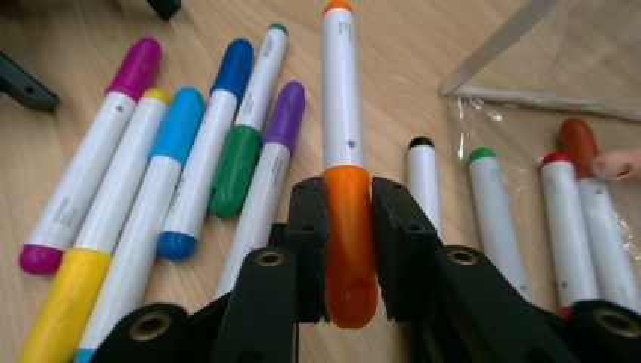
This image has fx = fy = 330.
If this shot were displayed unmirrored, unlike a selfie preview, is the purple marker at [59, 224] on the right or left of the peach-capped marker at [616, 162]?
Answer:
left
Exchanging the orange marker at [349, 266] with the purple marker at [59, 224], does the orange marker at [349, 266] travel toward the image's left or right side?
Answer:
left
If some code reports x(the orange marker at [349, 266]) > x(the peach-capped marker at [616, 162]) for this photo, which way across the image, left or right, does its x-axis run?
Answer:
left
